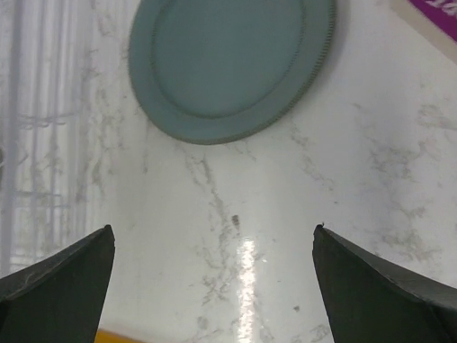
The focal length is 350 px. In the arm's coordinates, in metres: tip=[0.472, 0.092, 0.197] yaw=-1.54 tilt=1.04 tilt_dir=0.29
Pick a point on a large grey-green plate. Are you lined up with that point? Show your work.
Large grey-green plate: at (229, 45)
Spot straight below the gripper: (297, 233)
Gap right in the image ≈ -0.056 m
Gap up in the image ≈ 0.185 m
Image right, in the arm's axes = (cos(yaw), sin(yaw)) = (cos(-1.54), sin(-1.54)) = (0.031, -1.000)
Image up, in the arm's axes = (-sin(yaw), cos(yaw)) = (1.000, 0.031)
Move = gap right · image right + gap up · image up = -0.056 · (0.031, -1.000) + 0.185 · (1.000, 0.031) = (0.183, 0.062) m
Goal = tip + move = (0.472, 0.092) + (0.183, 0.062) = (0.655, 0.154) m
Distance to move = √(0.183² + 0.062²) = 0.193 m
Lined up (within 0.02 m)? 0.193 ≥ 0.02, so no
